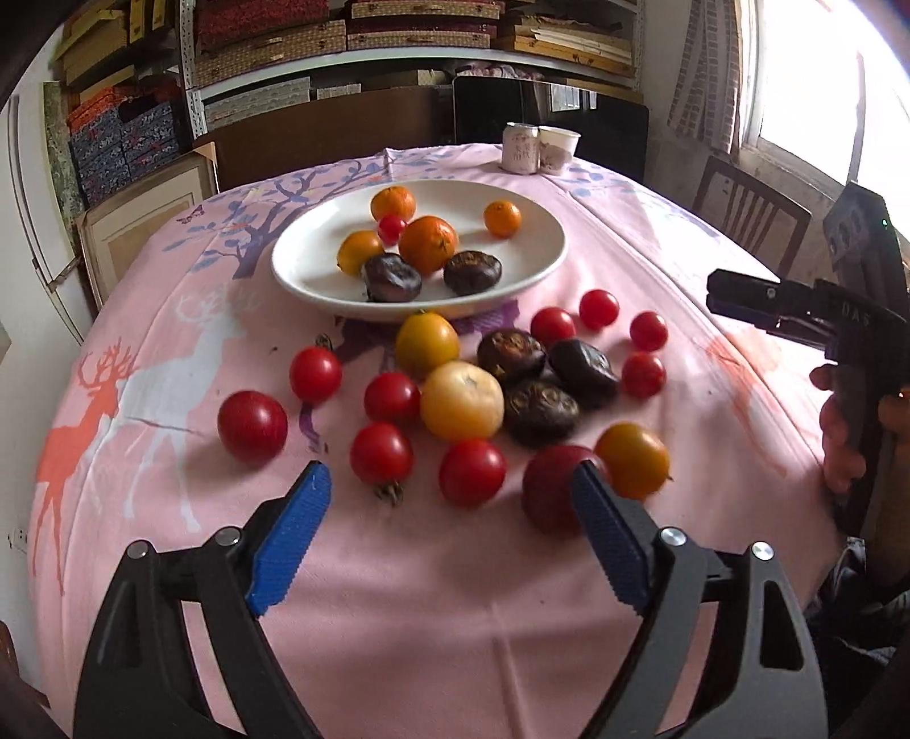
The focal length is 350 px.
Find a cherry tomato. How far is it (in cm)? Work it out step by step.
Location: (472, 470)
Edges: (456, 505), (487, 441)
Span in pixels = √((487 − 456)² + (505 − 441)²) = 71 px
Physical span ≈ 3.1 cm
Depth = focal length × physical span / span in pixels = 350 × 3.1 / 71 = 15.3 cm
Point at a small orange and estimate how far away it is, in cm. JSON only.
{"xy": [427, 245], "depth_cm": 25.0}
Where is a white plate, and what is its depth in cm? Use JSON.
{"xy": [305, 268], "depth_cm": 27.6}
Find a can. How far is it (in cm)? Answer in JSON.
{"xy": [519, 137], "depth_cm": 47.9}
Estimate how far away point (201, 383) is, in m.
0.202
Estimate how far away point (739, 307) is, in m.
0.140
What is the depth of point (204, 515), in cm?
13.9
